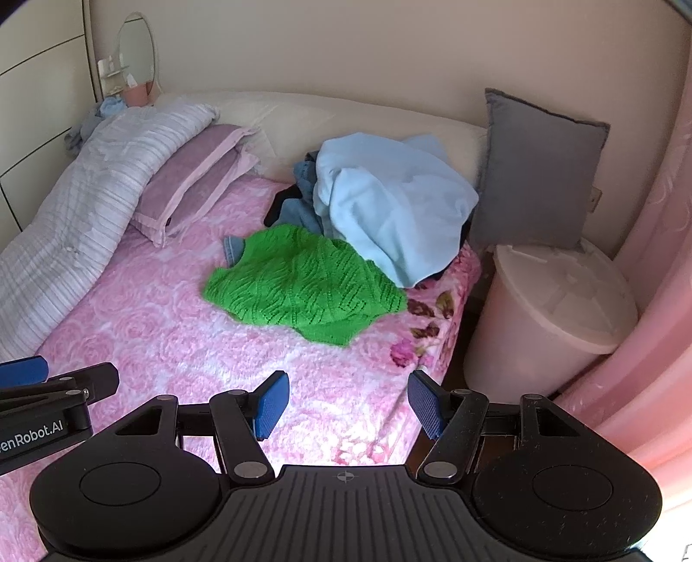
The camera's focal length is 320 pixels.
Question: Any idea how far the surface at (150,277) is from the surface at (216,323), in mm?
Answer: About 268 mm.

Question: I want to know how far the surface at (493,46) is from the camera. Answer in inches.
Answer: About 24.0 in.

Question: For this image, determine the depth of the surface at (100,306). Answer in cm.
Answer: About 65.5 cm.

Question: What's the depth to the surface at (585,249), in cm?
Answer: About 79.9 cm.

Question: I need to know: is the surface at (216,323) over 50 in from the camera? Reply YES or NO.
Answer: NO.

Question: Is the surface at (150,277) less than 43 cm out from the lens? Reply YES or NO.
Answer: NO.

